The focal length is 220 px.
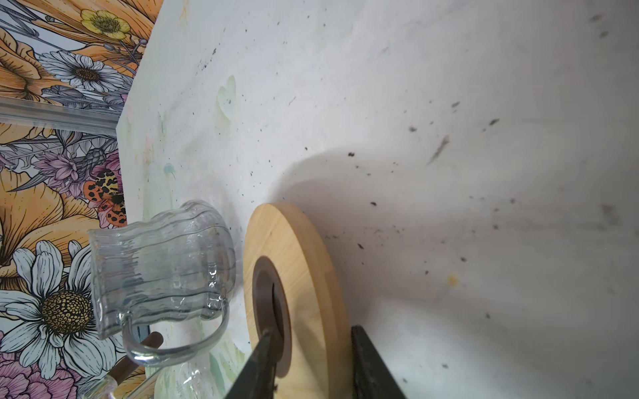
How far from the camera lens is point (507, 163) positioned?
0.077 m

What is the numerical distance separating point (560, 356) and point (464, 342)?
2.7cm

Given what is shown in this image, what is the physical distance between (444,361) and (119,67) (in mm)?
664

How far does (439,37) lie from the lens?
0.088 m

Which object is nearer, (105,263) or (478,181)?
(478,181)

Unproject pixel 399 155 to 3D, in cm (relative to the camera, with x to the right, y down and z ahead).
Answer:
(3.9, -2.4, 10.2)

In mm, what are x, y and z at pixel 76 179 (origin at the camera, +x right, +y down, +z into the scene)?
(-616, -79, 583)

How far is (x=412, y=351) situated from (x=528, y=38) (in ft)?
0.393

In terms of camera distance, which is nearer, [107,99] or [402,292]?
[402,292]

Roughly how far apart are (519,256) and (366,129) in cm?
7.7

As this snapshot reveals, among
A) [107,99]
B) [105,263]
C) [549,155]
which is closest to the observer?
[549,155]

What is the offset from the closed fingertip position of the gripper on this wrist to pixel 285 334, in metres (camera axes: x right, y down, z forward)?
(-0.012, 0.004, 0.012)

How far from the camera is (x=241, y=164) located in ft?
0.634

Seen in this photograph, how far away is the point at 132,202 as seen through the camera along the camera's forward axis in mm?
532

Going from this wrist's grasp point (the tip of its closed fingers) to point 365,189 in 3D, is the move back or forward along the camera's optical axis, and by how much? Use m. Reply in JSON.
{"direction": "forward", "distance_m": 0.021}

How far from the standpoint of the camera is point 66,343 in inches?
21.33

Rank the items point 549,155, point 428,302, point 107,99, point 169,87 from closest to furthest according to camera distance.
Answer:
point 549,155, point 428,302, point 169,87, point 107,99

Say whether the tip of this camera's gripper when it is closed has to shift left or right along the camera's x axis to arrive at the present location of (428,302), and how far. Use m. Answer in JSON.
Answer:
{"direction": "right", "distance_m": 0.052}

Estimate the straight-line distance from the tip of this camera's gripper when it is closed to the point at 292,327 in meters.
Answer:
0.010

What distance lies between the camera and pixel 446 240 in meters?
0.092

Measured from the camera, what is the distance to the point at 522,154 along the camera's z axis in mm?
75

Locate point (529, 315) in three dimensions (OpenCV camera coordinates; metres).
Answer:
(0.074, 0.033, 0.076)

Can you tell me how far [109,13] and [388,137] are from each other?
0.487 meters

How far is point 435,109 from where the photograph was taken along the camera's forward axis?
9.1 cm

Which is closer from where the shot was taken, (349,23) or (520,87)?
(520,87)

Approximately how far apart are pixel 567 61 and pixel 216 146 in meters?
0.231

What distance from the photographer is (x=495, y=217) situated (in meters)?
0.081
